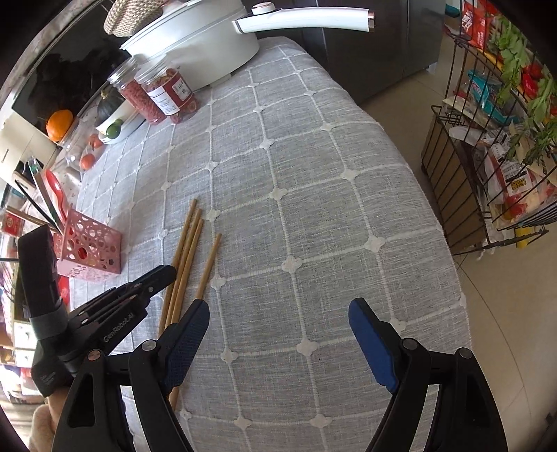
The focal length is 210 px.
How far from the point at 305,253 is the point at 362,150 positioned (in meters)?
0.12

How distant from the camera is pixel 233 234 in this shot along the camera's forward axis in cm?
20.1

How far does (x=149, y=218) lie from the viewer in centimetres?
24.1

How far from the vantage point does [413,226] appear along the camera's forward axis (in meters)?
0.16

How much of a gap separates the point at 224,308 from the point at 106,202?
0.31 m

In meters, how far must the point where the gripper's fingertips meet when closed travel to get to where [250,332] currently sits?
0.06

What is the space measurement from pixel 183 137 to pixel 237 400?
13.27 inches

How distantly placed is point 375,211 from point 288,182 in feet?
0.28

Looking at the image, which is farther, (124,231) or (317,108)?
(124,231)

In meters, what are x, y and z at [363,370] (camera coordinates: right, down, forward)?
(0.064, 0.097, 0.137)

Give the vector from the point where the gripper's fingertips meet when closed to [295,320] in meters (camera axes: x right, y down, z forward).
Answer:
(0.011, 0.024, 0.035)

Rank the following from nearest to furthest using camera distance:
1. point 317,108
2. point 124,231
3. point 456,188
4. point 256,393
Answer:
point 256,393, point 317,108, point 124,231, point 456,188

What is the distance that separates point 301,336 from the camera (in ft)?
0.52

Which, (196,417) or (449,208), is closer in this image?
(196,417)

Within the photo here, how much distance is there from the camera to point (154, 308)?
0.20 meters

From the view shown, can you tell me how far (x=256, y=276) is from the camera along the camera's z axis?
18.4 cm

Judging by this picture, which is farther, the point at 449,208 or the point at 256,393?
the point at 449,208

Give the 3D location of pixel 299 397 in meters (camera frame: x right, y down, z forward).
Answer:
(0.016, 0.124, 0.142)

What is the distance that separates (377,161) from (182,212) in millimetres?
216

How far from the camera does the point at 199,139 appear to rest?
0.836 feet

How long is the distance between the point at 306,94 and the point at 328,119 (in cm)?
5.9

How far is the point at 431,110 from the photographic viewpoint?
50.3cm

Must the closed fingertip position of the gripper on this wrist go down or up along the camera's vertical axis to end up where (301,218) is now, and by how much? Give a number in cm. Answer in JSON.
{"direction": "up", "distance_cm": 6.0}

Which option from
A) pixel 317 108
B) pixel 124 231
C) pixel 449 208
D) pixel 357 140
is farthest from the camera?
pixel 449 208

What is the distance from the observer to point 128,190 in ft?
0.89

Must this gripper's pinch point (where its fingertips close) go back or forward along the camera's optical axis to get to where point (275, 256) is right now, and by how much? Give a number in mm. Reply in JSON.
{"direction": "forward", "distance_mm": 55}

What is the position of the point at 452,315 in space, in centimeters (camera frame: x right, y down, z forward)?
(14.1, 5.8, 12.6)
